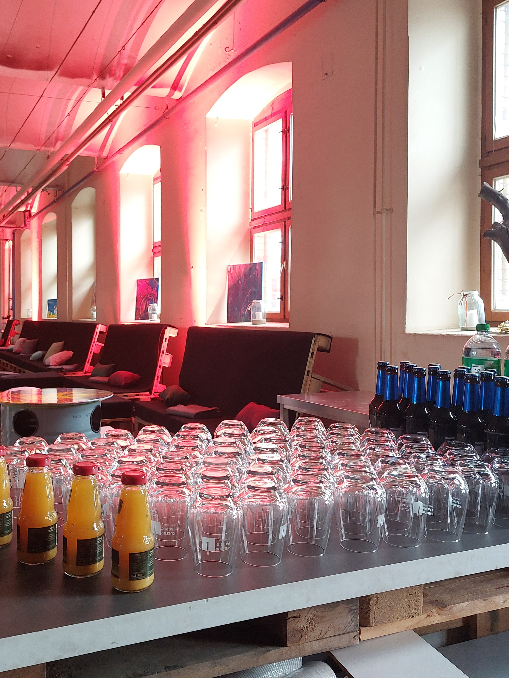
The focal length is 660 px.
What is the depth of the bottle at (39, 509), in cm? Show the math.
Opposite edges: (37, 454), (36, 564)
Real size ≈ 17.0 cm
Size in pixels = √((37 - 36)² + (564 - 454)²) = 110 px
Distance = focal length · real size / size in pixels = 660 · 17.0 / 110 = 102.0 cm
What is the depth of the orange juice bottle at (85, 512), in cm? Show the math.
Opposite edges: (83, 461), (83, 577)
Real size ≈ 16.6 cm
Size in pixels = 577 - 461 = 116 px
Distance = focal length · real size / size in pixels = 660 · 16.6 / 116 = 94.4 cm
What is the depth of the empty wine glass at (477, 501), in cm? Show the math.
Opposite edges: (473, 459), (482, 533)
Real size ≈ 13.0 cm
Size in pixels = √((482 - 473)² + (533 - 459)²) = 75 px
Distance = focal length · real size / size in pixels = 660 · 13.0 / 75 = 114.4 cm
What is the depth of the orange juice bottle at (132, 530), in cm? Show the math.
Opposite edges: (136, 469), (130, 592)
Real size ≈ 16.8 cm
Size in pixels = √((136 - 130)² + (592 - 469)²) = 123 px
Distance = focal length · real size / size in pixels = 660 · 16.8 / 123 = 90.1 cm
